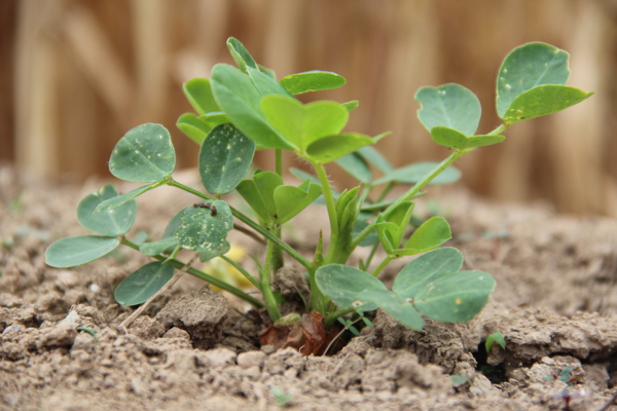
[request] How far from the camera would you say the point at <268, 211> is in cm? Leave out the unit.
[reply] 28.9
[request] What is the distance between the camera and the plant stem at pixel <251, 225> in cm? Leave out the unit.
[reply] 27.9
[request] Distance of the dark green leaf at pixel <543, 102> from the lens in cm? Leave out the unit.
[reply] 27.6
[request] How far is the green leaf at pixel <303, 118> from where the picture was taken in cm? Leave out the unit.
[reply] 24.9
